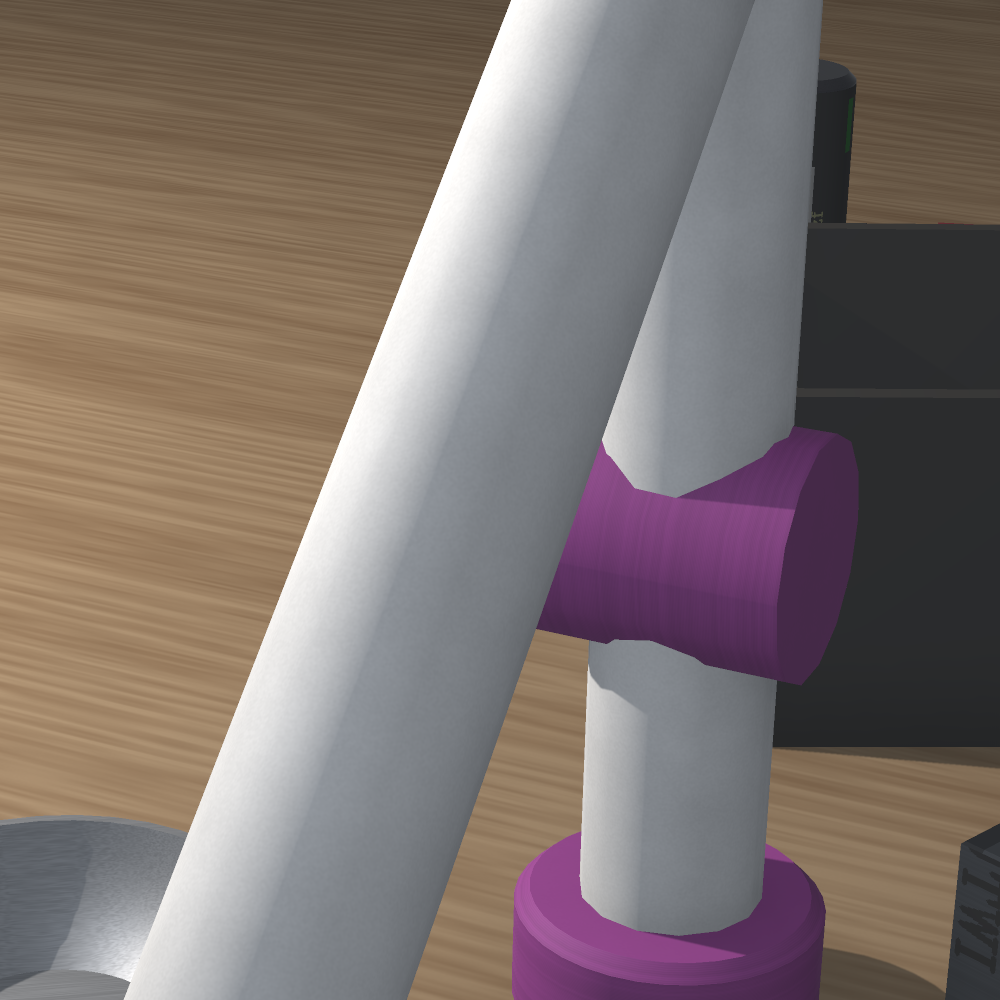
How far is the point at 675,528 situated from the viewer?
602 mm

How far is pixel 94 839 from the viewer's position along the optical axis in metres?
0.695

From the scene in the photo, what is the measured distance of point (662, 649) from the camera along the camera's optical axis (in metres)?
0.620

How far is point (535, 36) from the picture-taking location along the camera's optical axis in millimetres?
512

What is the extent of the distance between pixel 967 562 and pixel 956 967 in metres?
0.168

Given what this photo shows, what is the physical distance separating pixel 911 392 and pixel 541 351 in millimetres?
323

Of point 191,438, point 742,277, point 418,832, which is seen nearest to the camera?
point 418,832

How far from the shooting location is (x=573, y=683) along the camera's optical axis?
0.864m

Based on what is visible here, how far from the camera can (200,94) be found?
1.682 m

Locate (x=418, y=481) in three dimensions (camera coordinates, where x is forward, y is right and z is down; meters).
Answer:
(0.474, -0.015, -0.003)

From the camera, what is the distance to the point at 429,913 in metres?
0.464

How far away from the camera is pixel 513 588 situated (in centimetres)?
47.6

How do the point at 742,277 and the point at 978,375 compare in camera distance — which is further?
the point at 978,375

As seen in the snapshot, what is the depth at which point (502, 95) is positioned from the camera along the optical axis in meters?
0.510

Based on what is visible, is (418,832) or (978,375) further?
(978,375)

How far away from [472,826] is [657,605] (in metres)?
0.183

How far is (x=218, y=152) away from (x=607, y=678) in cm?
96.0

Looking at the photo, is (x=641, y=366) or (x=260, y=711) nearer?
(x=260, y=711)

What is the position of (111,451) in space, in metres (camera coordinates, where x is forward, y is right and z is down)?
(1.060, -0.162, -0.020)

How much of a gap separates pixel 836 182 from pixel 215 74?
2.130 ft

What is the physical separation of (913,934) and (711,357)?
0.212 meters

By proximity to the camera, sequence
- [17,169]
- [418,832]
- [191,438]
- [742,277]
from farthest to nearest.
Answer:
[17,169] > [191,438] > [742,277] > [418,832]

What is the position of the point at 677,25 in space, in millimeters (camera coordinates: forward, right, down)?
(513, 36, -96)
